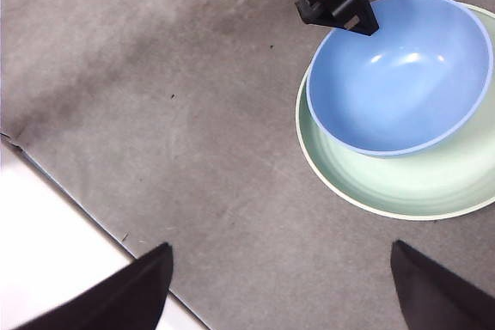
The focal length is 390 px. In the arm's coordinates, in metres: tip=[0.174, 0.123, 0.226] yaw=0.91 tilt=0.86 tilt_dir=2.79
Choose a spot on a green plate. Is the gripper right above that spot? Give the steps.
Green plate: pixel (459, 175)
Going straight down, the gripper lands at: (367, 305)
Offset right in the image ≈ 0.080 m
Offset up in the image ≈ 0.095 m
Image right, in the arm's axes = (cos(yaw), sin(yaw)) = (cos(0.91), sin(0.91)) = (0.614, 0.790)
Image up, in the arm's axes = (-sin(yaw), cos(yaw)) = (-0.790, 0.614)
Move = offset right × image right + offset up × image up = 0.080 × (0.614, 0.790) + 0.095 × (-0.790, 0.614) = (-0.026, 0.122) m
Goal = tip + move = (0.174, 0.123) + (-0.026, 0.122) = (0.148, 0.245) m
Distance to move = √((-0.026)² + 0.122²) = 0.125 m
Lined up (within 0.02 m)? 0.125 ≥ 0.02, so no
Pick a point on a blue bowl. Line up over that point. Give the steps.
Blue bowl: pixel (392, 91)
Going straight down, the gripper lands at: (367, 305)
Offset right in the image ≈ 0.039 m
Offset up in the image ≈ 0.180 m
Image right, in the arm's axes = (cos(yaw), sin(yaw)) = (cos(0.91), sin(0.91)) = (0.614, 0.790)
Image up, in the arm's axes = (-sin(yaw), cos(yaw)) = (-0.790, 0.614)
Move = offset right × image right + offset up × image up = 0.039 × (0.614, 0.790) + 0.180 × (-0.790, 0.614) = (-0.118, 0.141) m
Goal = tip + move = (0.174, 0.123) + (-0.118, 0.141) = (0.056, 0.264) m
Distance to move = √((-0.118)² + 0.141²) = 0.184 m
Already lined up (within 0.02 m)? 0.184 ≥ 0.02, so no
